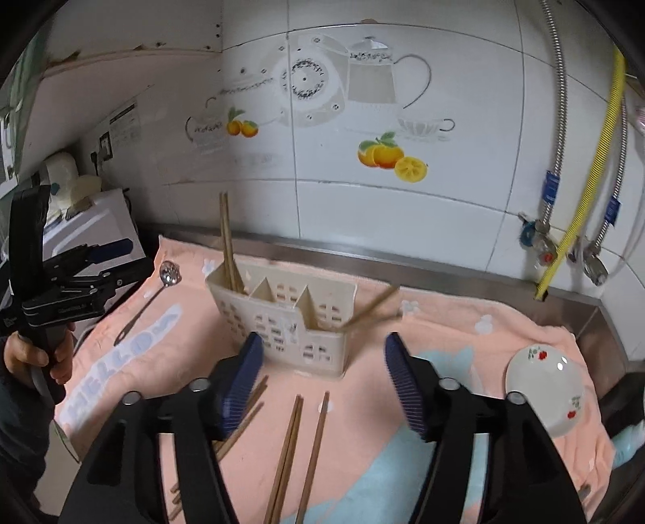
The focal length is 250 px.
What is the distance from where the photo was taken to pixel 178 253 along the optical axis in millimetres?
523

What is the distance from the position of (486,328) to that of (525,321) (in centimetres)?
7.9

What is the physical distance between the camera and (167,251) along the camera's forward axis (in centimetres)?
52.5

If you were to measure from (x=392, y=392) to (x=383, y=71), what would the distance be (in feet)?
1.454

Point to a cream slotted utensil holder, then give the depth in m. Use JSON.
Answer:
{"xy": [288, 325], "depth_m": 0.285}

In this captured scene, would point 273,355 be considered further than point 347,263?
No

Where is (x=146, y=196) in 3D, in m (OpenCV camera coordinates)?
(-0.465, -0.207, 0.518)

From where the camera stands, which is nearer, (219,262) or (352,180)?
(352,180)

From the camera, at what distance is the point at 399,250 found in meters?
0.390

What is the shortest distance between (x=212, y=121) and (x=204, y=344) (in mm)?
399

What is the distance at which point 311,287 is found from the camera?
32.3 cm

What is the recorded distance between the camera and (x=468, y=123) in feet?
0.778

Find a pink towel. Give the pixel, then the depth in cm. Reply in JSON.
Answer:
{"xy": [363, 423], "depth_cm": 28.5}

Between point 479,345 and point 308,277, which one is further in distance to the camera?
point 479,345

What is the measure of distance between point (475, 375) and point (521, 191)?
29.3cm

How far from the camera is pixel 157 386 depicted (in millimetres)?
316

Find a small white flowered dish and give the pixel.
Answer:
(544, 389)

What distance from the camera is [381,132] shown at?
0.952 feet

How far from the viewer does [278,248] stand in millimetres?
437

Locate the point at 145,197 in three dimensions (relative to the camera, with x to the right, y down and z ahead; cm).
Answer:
(-47.3, -20.7, 52.2)

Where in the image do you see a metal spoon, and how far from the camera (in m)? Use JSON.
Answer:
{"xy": [167, 281], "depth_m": 0.522}
